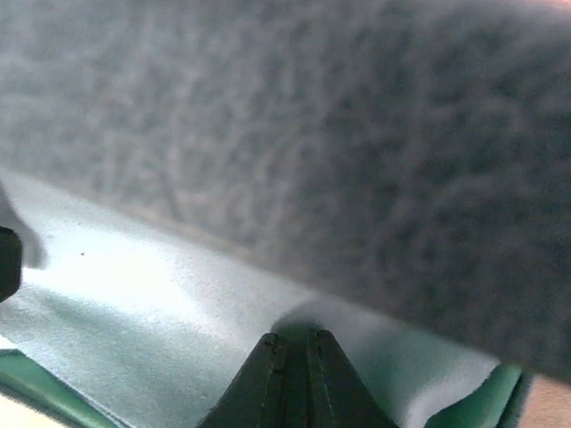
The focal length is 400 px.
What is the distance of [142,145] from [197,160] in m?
0.016

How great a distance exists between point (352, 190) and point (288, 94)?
0.100 feet

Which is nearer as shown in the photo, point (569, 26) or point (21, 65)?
point (569, 26)

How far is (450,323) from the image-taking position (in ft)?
0.298

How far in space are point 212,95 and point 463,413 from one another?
0.321 feet

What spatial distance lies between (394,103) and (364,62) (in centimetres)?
1.3

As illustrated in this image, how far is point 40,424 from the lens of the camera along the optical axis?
0.110m

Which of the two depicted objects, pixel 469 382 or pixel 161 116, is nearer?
pixel 469 382

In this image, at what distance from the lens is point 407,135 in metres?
0.098

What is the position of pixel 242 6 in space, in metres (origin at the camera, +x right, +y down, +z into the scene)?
(-0.012, -0.056, 0.107)

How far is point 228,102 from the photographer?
0.106m

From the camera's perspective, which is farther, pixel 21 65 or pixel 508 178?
pixel 21 65

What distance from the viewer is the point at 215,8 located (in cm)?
10.8

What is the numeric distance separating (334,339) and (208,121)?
0.210 ft

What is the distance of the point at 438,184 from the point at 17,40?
124 millimetres

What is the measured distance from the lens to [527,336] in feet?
0.292

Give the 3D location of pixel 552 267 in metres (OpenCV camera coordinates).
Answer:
(0.062, 0.013, 0.089)

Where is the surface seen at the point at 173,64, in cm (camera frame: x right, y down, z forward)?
(-3.1, -4.1, 10.8)

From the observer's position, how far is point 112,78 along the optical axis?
0.111 metres

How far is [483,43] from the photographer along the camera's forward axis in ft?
0.317

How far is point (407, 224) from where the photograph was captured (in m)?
0.096
